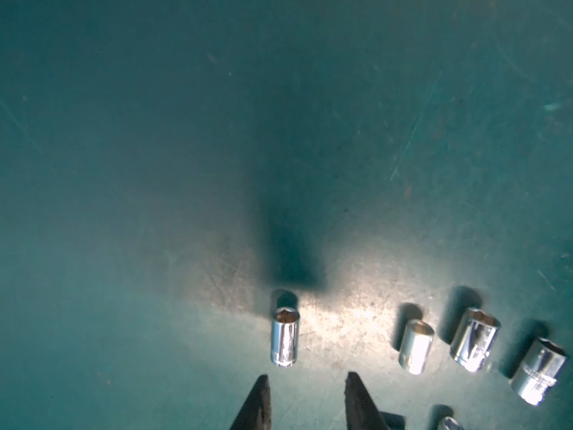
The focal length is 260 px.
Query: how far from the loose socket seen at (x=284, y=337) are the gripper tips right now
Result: 15 mm in a straight line.
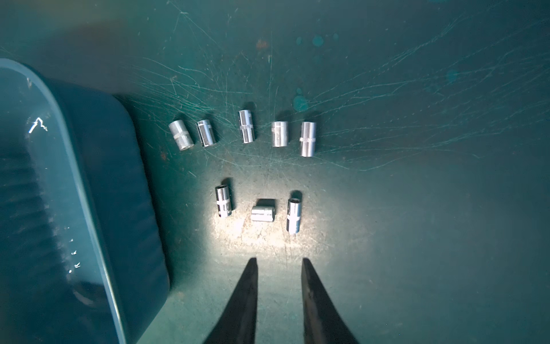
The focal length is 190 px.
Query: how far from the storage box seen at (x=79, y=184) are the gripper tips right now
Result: 140 mm in a straight line.
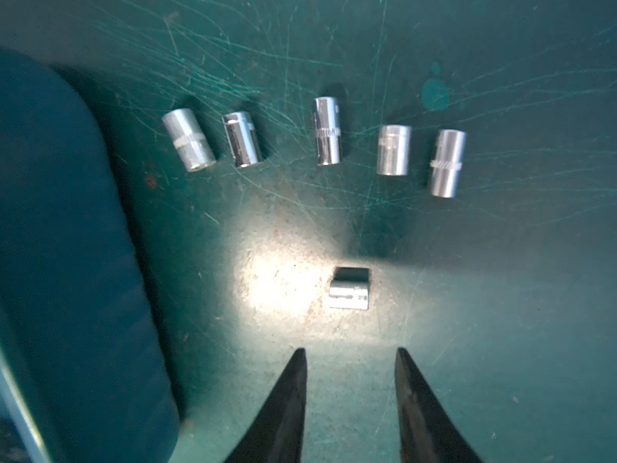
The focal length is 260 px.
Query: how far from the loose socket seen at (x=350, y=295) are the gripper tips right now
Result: 36 mm in a straight line.
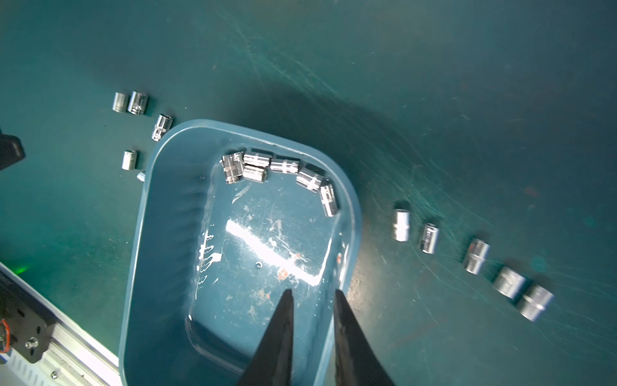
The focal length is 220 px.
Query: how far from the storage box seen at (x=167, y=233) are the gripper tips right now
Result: 154 mm in a straight line.
